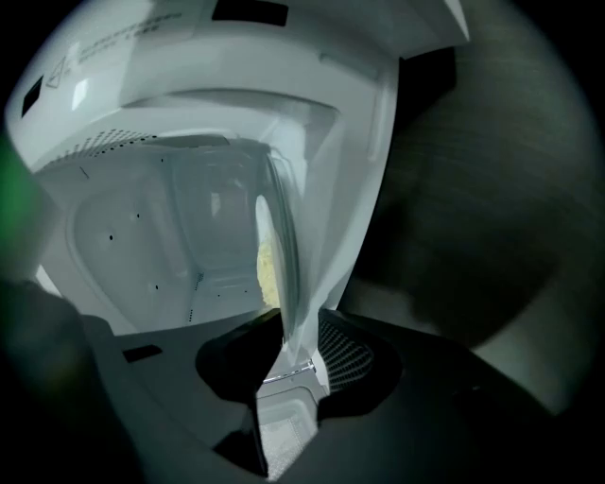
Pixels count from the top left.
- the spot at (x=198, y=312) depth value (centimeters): 23
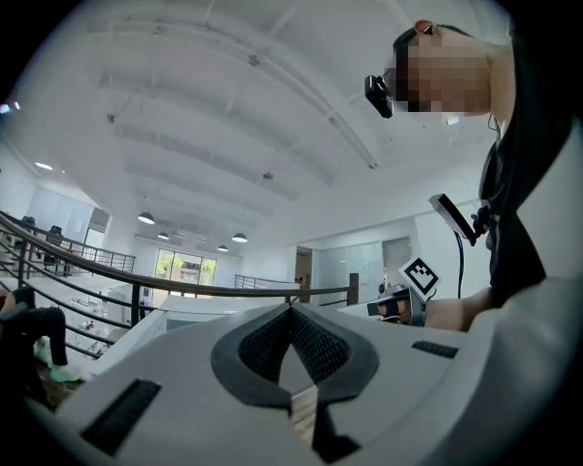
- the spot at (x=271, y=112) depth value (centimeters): 187
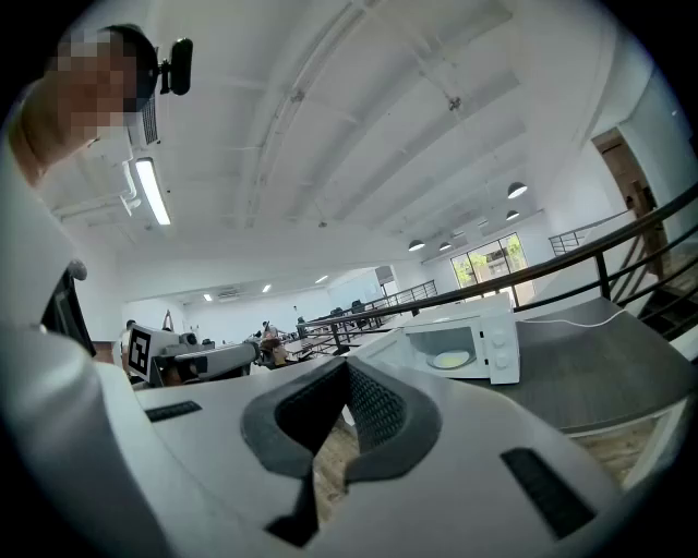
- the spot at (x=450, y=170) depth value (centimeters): 329
